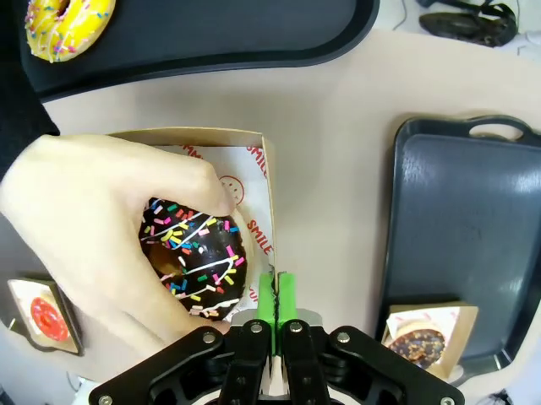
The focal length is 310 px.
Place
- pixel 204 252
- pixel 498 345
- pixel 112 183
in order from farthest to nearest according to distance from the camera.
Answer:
pixel 498 345 > pixel 204 252 > pixel 112 183

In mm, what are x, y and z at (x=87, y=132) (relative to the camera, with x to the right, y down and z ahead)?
(-247, -104, 353)

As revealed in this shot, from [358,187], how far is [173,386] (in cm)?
30.0

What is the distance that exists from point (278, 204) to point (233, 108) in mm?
122

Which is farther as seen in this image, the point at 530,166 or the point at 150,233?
the point at 530,166

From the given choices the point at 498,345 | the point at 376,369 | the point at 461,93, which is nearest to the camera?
the point at 376,369

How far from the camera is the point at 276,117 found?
1.073ft

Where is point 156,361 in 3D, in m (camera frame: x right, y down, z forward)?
(-0.036, 0.048, 0.084)

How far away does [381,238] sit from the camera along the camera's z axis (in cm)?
35.4

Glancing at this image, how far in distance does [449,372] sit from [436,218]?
251 mm

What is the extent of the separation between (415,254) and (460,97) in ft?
0.66

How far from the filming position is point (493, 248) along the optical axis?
1.107 ft

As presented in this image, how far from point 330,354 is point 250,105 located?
28.7 centimetres

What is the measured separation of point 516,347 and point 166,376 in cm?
55.8

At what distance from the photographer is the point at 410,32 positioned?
0.28 metres

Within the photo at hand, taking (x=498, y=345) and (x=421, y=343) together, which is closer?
(x=421, y=343)

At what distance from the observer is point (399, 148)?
0.30 meters

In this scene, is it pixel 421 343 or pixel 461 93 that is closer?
pixel 461 93

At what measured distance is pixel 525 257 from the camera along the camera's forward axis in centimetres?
33.6

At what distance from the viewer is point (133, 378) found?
0.07m

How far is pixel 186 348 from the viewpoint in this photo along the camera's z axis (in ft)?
0.30

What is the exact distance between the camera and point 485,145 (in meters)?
0.30

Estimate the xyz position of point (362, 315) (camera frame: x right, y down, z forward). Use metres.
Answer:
(0.124, 0.146, 0.387)
